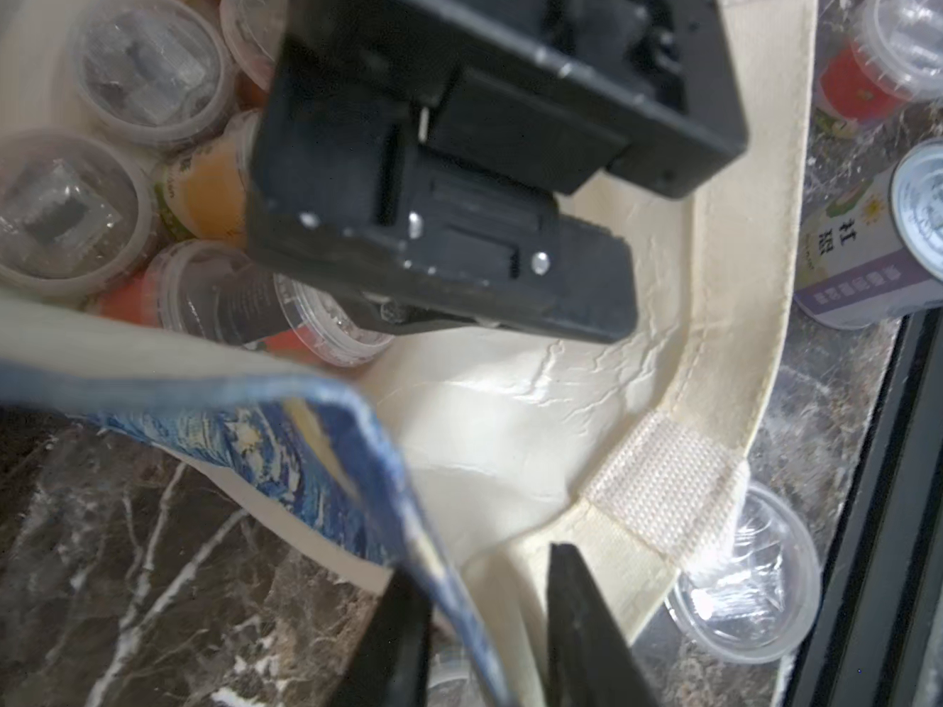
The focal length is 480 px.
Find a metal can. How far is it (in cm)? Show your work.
Position in the image: (929, 238)
Opposite edges: (893, 164), (929, 308)
Span in pixels = sqrt((929 - 893)^2 + (308 - 164)^2) = 148 px
Real span: about 6.9 cm
Depth = focal length * real span / span in pixels = 480 * 6.9 / 148 = 22.4 cm
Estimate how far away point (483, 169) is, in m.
0.074
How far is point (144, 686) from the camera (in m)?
0.236
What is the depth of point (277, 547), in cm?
25.3
